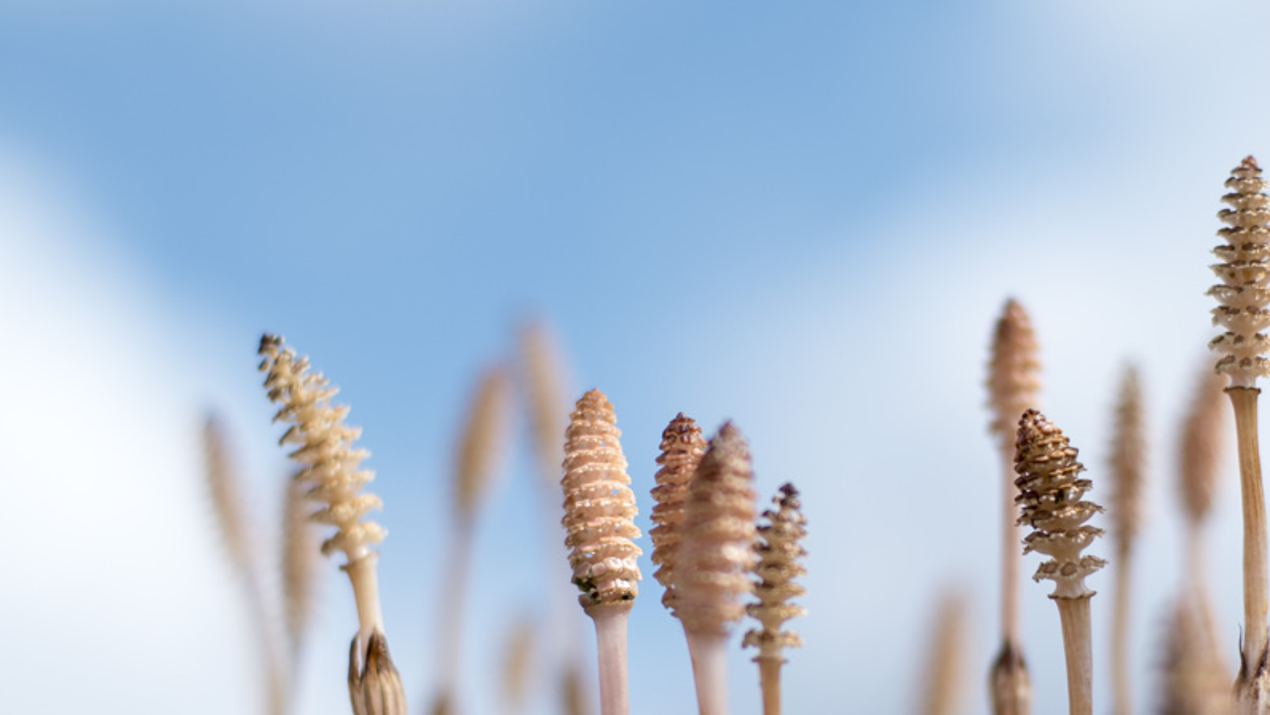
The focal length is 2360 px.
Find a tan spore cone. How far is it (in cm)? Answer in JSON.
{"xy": [321, 450], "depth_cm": 27.4}
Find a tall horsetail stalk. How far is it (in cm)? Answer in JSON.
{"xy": [1254, 666], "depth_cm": 28.8}
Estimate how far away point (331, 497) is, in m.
0.277
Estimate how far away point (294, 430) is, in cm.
27.2
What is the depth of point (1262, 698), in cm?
28.5
